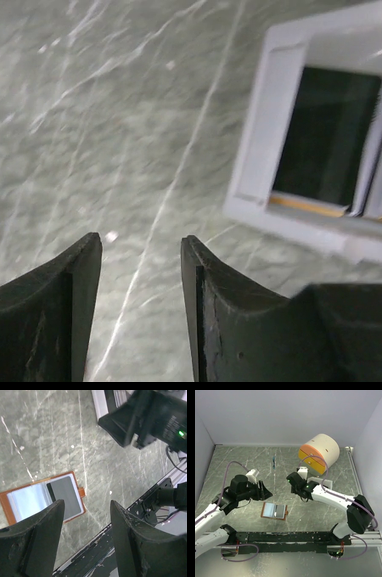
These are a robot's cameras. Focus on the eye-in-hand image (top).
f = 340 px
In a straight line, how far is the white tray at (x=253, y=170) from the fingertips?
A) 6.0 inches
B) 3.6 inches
B)

